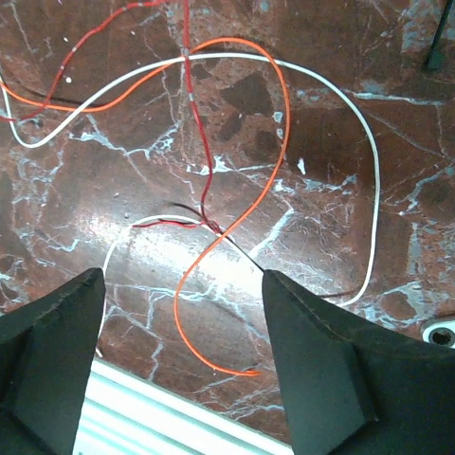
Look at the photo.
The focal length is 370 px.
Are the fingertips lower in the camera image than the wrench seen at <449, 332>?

No.

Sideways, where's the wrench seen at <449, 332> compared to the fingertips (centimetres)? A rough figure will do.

15 cm right.

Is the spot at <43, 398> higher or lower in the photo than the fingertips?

Lower.

